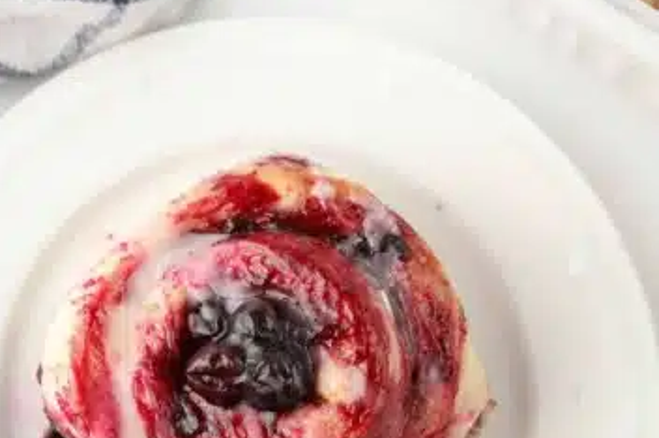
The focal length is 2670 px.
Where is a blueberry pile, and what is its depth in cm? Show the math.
Location: (249, 354)
Edge pixels: (188, 332), (313, 375)
Size in the image = √((313 − 188)² + (375 − 332)²) = 132 px
Real size ≈ 3.1 cm
Depth = focal length × real size / size in the image = 2670 × 3.1 / 132 = 62.7 cm
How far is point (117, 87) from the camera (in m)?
0.690
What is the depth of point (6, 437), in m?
0.689
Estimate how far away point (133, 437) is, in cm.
64.3
